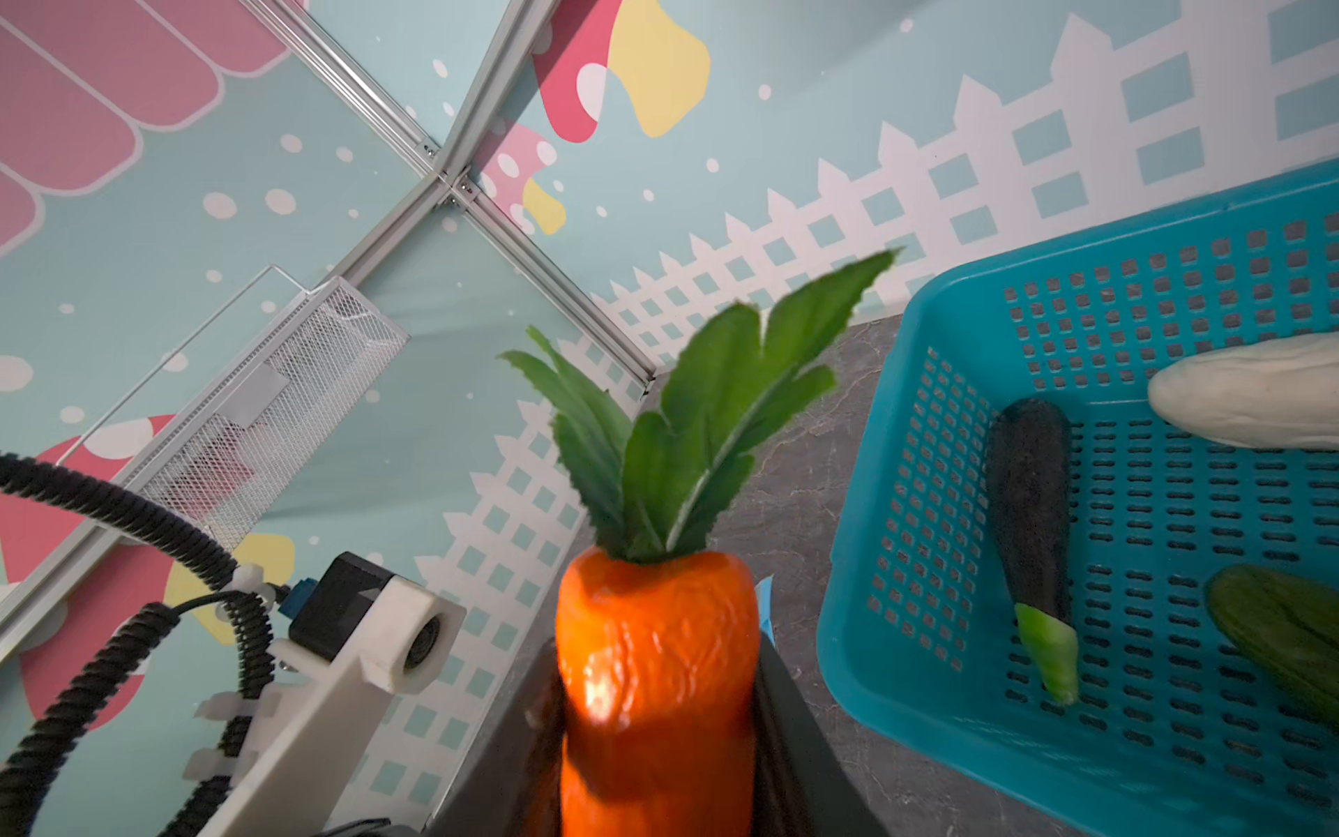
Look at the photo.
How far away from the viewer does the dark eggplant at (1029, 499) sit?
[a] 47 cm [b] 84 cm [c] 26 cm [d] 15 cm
c
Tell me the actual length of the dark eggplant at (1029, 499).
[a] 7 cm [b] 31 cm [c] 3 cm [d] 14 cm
d
